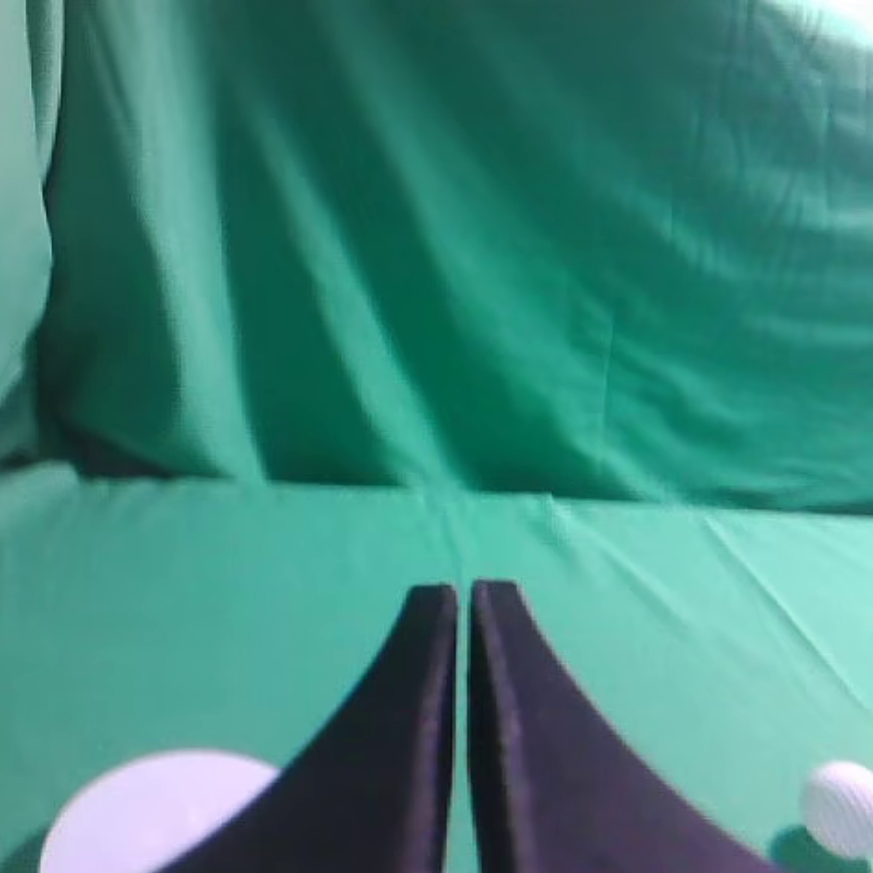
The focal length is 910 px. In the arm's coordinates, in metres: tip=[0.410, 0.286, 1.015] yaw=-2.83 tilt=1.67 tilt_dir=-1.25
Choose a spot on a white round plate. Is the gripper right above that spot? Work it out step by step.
White round plate: pixel (150, 822)
Spot straight below the gripper: below the picture
Offset right in the picture ~ -0.103 m
Offset up in the picture ~ 0.210 m
Picture right, in the arm's axes = (cos(yaw), sin(yaw)) = (cos(-2.83), sin(-2.83)) = (-0.952, -0.307)
Picture up, in the arm's axes = (-sin(yaw), cos(yaw)) = (0.307, -0.952)
Move = offset right * picture right + offset up * picture up = -0.103 * (-0.952, -0.307) + 0.210 * (0.307, -0.952) = (0.163, -0.168) m
New position = tip + move = (0.410, 0.286) + (0.163, -0.168) = (0.573, 0.118) m
Length of the move = sqrt(0.163**2 + (-0.168)**2) = 0.234 m
Lined up (within 0.02 m)? 0.234 >= 0.02, so no
